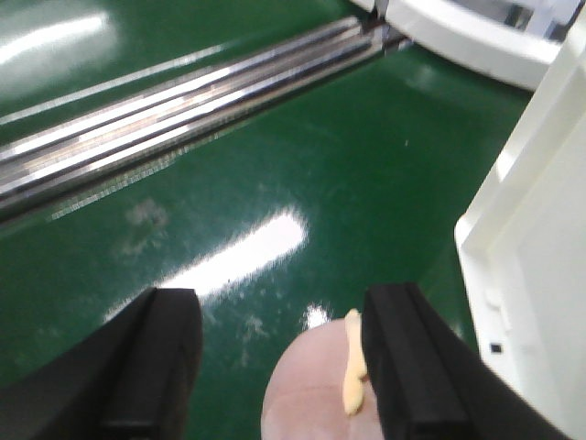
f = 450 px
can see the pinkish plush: yes
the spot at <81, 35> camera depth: 20.4 inches
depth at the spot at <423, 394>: 3.1 inches
